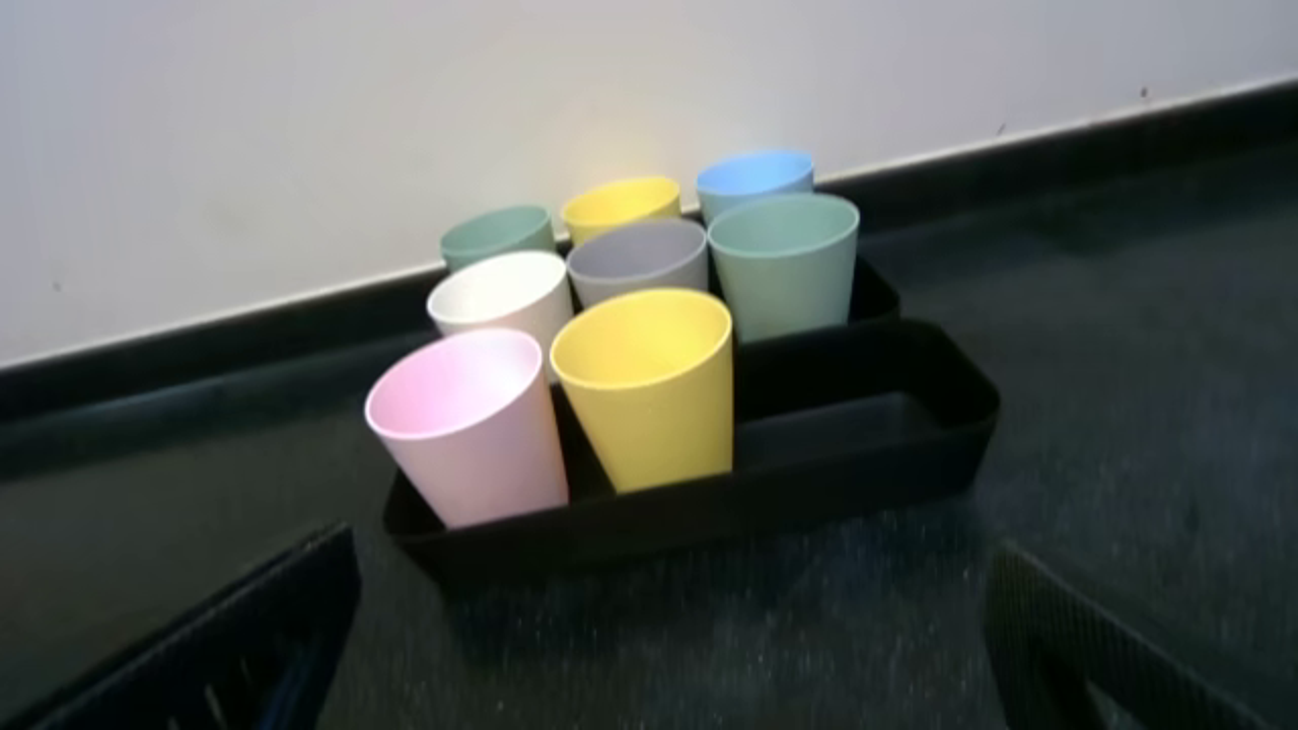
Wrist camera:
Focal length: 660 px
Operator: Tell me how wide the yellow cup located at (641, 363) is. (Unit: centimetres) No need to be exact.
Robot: Approximately 6 centimetres.
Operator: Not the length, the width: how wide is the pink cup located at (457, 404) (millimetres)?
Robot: Approximately 66 millimetres.
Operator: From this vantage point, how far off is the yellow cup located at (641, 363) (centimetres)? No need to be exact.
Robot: Approximately 31 centimetres.
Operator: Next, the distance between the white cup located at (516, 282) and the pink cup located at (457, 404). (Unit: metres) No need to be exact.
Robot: Approximately 0.09 metres.
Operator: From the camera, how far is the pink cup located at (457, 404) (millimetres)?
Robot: Approximately 303 millimetres.
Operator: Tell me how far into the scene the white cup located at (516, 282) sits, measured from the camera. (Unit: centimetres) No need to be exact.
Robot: Approximately 37 centimetres.
